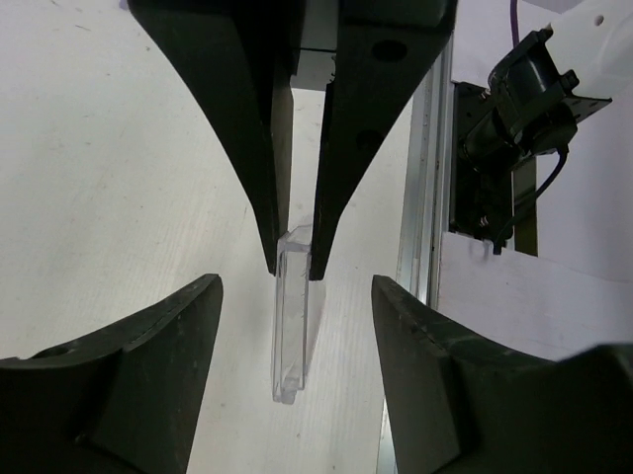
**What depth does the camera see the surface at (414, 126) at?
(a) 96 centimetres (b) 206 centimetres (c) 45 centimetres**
(c) 45 centimetres

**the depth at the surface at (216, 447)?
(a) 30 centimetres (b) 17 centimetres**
(a) 30 centimetres

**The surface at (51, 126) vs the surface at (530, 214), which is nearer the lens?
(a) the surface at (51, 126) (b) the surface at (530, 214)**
(a) the surface at (51, 126)

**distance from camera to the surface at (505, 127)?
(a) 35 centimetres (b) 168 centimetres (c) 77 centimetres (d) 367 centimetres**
(a) 35 centimetres

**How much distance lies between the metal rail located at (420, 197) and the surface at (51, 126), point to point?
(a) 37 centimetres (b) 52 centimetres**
(a) 37 centimetres

